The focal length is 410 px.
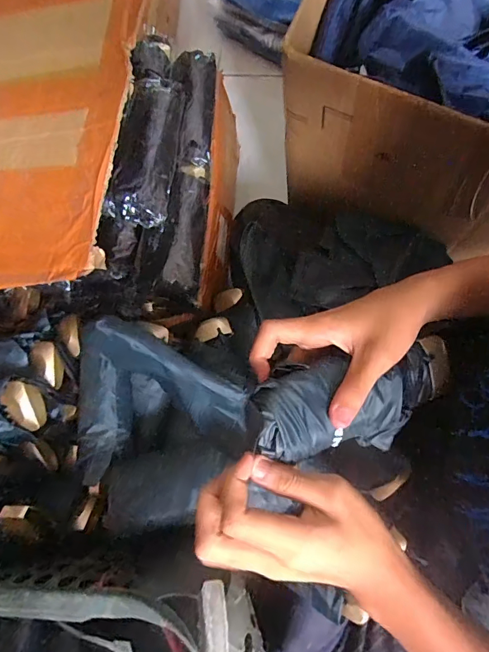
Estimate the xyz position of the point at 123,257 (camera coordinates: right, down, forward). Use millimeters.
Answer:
(-137, -84, 485)

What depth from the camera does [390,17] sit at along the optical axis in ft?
1.224

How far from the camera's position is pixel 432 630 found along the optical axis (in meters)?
0.268

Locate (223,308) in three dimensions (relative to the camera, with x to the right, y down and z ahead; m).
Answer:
(-0.021, -0.025, 0.479)

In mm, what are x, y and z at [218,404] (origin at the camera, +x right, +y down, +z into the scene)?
(-16, 52, 293)

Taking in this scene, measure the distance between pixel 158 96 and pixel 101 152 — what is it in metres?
0.172

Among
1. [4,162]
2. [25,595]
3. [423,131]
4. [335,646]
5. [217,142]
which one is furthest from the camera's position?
[217,142]

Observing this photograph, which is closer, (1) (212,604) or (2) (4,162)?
(1) (212,604)

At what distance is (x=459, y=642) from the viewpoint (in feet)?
0.866

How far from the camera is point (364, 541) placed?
26.8cm

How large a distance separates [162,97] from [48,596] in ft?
1.592

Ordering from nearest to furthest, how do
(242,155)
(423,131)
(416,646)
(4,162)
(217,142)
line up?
(416,646)
(423,131)
(4,162)
(217,142)
(242,155)

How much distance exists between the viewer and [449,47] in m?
0.409

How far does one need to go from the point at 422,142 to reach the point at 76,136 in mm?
329

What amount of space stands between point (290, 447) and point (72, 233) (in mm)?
245

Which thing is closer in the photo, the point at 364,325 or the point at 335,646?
the point at 364,325

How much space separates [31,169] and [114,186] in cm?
8.2

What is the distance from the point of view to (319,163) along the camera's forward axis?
1.526 feet

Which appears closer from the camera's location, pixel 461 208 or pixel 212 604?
pixel 212 604

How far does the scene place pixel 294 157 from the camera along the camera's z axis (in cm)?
48.3

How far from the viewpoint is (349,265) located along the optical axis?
487mm

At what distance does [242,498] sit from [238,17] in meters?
0.830

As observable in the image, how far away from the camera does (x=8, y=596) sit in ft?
1.006
